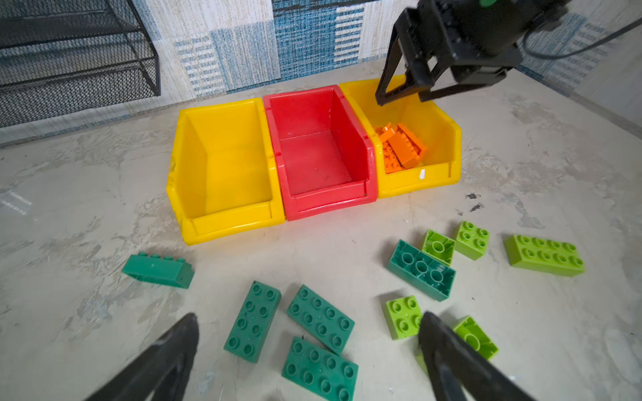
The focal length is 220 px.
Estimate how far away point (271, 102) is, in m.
0.337
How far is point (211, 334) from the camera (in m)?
0.235
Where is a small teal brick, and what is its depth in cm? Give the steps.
Position in the image: (424, 272)
Edge pixels: (413, 286), (430, 257)
Span in pixels = √((430 − 413)² + (286 − 257)²) = 34 px
Physical span ≈ 3.7 cm
Depth = focal length × physical span ÷ span in pixels = 220 × 3.7 ÷ 34 = 23.9 cm
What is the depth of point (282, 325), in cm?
23.8
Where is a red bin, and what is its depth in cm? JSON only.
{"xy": [324, 149], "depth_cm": 38.3}
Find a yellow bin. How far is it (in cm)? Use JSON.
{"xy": [224, 189], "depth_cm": 33.8}
